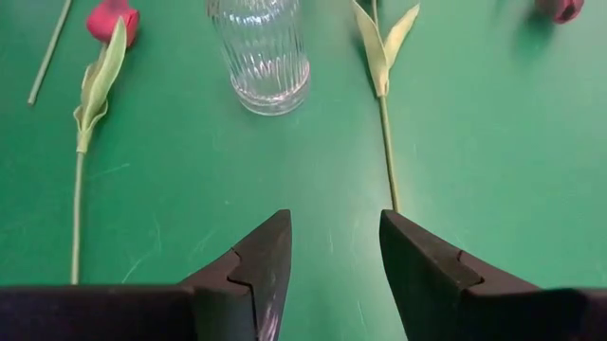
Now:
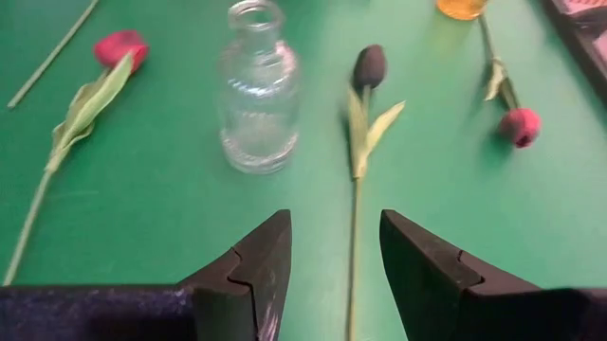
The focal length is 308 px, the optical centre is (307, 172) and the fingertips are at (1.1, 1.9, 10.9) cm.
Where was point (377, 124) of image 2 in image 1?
[392, 34]
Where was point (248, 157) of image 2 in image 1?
[264, 98]
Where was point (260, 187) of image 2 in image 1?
[283, 126]
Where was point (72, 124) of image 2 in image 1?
[88, 105]
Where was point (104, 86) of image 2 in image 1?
[106, 60]
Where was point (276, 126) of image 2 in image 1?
[284, 55]
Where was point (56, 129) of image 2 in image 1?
[75, 113]
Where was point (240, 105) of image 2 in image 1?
[241, 38]
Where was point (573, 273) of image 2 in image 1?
out of view
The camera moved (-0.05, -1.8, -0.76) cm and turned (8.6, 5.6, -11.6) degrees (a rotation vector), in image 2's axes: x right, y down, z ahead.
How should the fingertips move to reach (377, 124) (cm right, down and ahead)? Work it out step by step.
In image 1: (392, 34)
Lens distortion: small
Without the rotation = (392, 34) rotated by (-8.6, -5.6, 11.6) degrees = (377, 104)
Parallax in y = 104 − 124 = -20 px
Pixels from centre = 104 − 172 = -68 px
Depth = (focal length × move down − pixels from centre × move ahead) ÷ parallax = (308 × (-1.8) − (-68) × (-0.76)) ÷ (-20) = (-554.4 − 51.68) ÷ (-20) = -606.08 ÷ (-20) = 30.3 cm
Right of the camera = (x − centre x) × depth ÷ focal length = (377 − 307) × 30.3 ÷ 308 = 6.9 cm
Down from the camera = (y − centre y) × depth ÷ focal length = (124 − 172) × 30.3 ÷ 308 = -4.7 cm
Offset = (right, down, depth) − fingertips = (6.9, -4.7, 30.3) − (1.1, 1.9, 10.9) = (5.8, -6.6, 19.4) cm
Would closing now pinch that exact spot? no
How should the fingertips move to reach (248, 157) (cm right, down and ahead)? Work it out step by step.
In image 1: (264, 98)
Lens distortion: small
Without the rotation = (264, 98) rotated by (-8.6, -5.6, 11.6) degrees = (246, 134)
Parallax in y = 134 − 157 = -23 px
Pixels from centre = 134 − 172 = -38 px
Depth = (focal length × move down − pixels from centre × move ahead) ÷ parallax = (308 × (-1.8) − (-38) × (-0.76)) ÷ (-23) = (-554.4 − 28.88) ÷ (-23) = -583.28 ÷ (-23) = 25.4 cm
Right of the camera = (x − centre x) × depth ÷ focal length = (248 − 307) × 25.4 ÷ 308 = -4.9 cm
Down from the camera = (y − centre y) × depth ÷ focal length = (157 − 172) × 25.4 ÷ 308 = -1.2 cm
Offset = (right, down, depth) − fingertips = (-4.9, -1.2, 25.4) − (1.1, 1.9, 10.9) = (-6.0, -3.1, 14.5) cm
Would closing now pinch that exact spot? no
